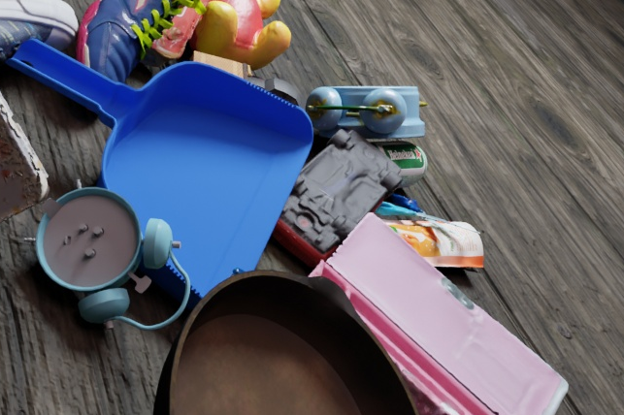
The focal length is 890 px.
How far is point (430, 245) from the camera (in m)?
0.90
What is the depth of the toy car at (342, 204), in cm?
86.2
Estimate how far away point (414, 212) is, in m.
0.93
